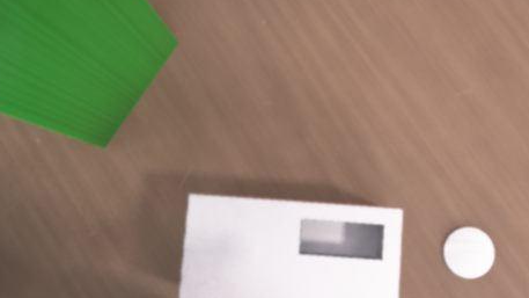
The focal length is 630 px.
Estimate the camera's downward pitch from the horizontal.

About 82 degrees

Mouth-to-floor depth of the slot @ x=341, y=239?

About 0.8 inches

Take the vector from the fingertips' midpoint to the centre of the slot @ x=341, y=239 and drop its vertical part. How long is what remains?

About 0.8 inches

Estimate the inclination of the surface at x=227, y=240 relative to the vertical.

About 90 degrees

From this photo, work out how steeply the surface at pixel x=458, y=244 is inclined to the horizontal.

About 0 degrees

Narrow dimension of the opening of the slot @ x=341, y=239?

About 0.4 inches

